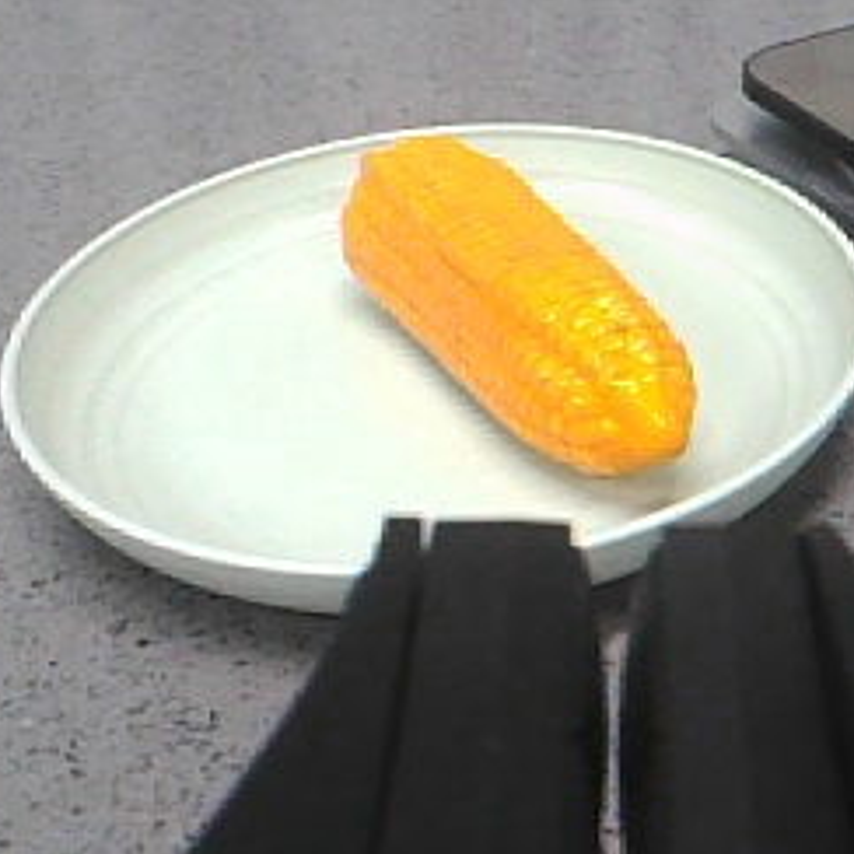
Any idea how far the plate at pixel (211, 393) is from the corn at pixel (453, 239) in cm?
7.2 centimetres.
Quick one: is the corn at pixel (453, 239) under 3 centimetres wide?
No.
Depth estimate for the plate at pixel (211, 393), please. [cm]
40.9 centimetres.
I'd like the distance from the camera to the corn at pixel (453, 239). [cm]
39.2 centimetres.
